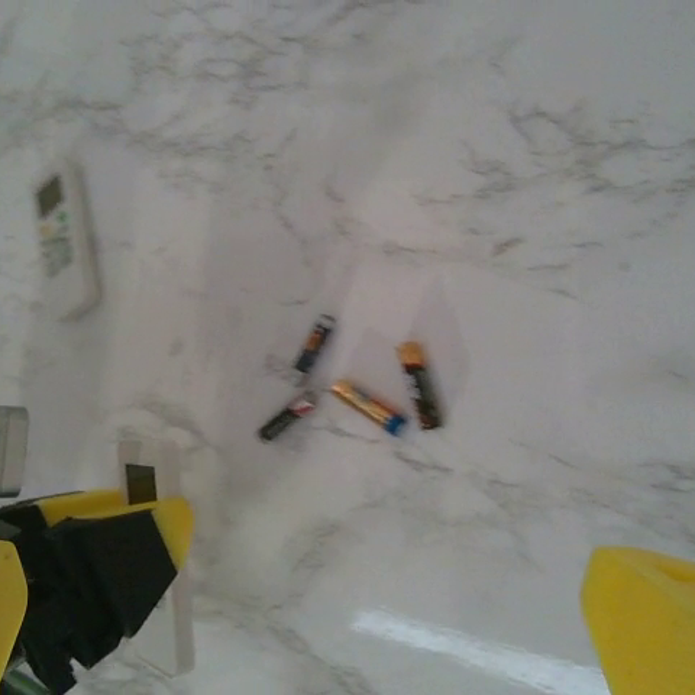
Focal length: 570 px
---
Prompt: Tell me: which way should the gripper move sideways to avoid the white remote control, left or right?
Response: Right

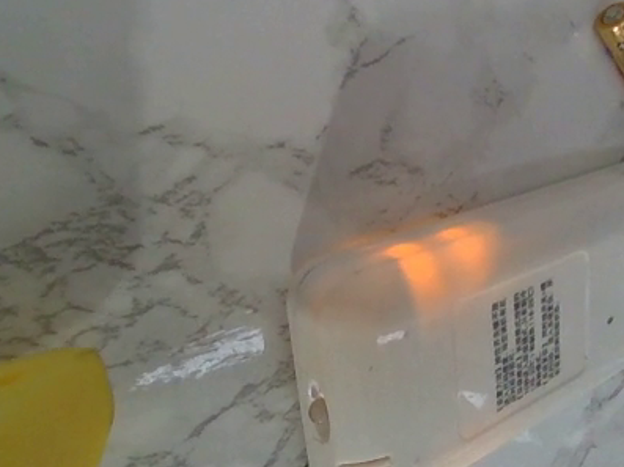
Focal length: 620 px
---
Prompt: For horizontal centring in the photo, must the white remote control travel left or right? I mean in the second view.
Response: Left

